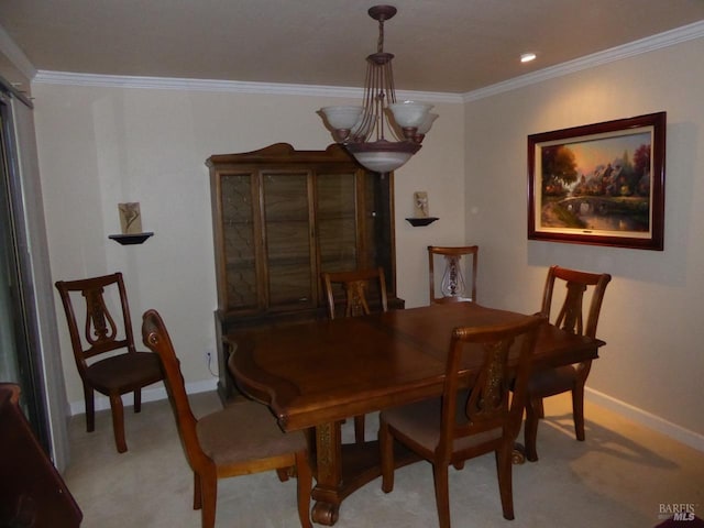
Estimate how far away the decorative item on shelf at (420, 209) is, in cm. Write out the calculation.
Edges: (422, 191), (422, 227)
Real span ≈ 31.8 cm
Span in the image = 227 − 191 = 36 px
Focal length ≈ 490 px
Depth = focal length × real span ÷ span in the image = 490 × 31.8 ÷ 36 = 432.8 cm
